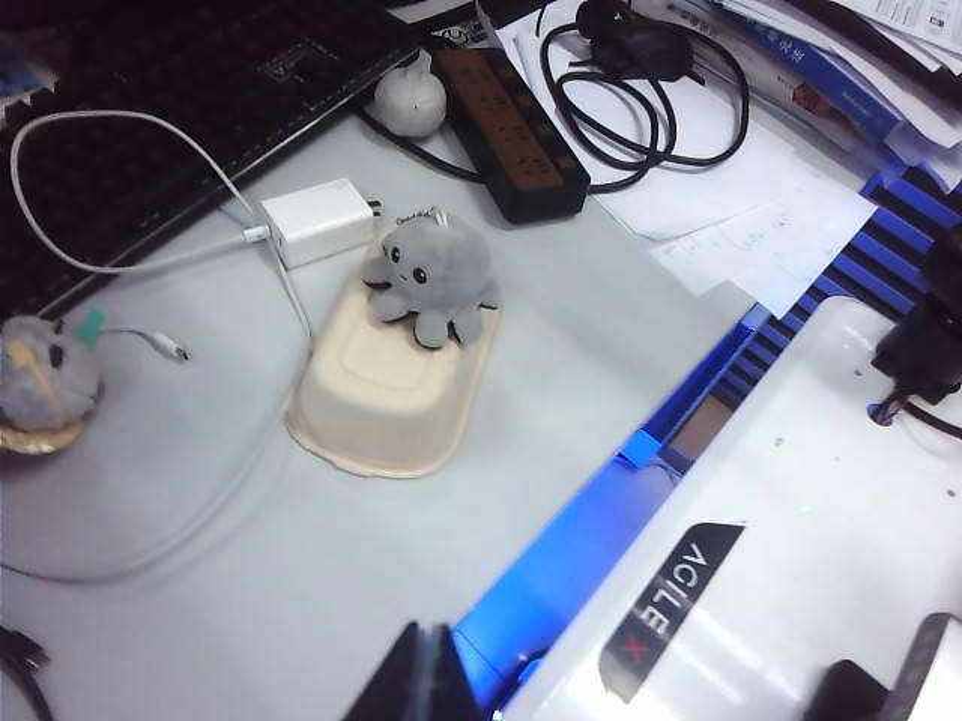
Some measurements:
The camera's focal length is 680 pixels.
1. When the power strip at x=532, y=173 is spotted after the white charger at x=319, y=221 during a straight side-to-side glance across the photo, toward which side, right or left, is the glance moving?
right
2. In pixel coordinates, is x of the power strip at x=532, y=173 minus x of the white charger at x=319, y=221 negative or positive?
positive
